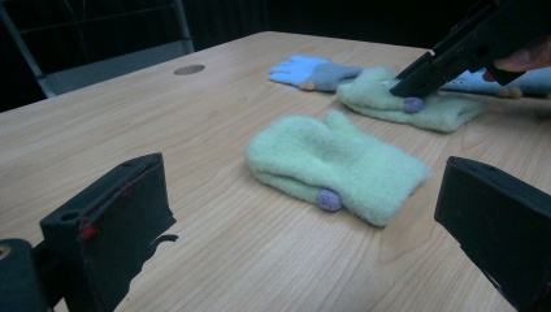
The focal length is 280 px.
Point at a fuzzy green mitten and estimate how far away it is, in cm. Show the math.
Pixel: (316, 159)
Edges: (263, 130), (408, 196)
Size in pixels = sqrt((408 - 263)**2 + (196 - 130)**2) = 159 px
Real size ~ 10.4 cm
Distance = focal length * real size / size in pixels = 280 * 10.4 / 159 = 18.3 cm
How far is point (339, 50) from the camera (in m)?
0.458
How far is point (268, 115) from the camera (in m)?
0.290
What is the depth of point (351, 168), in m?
0.179
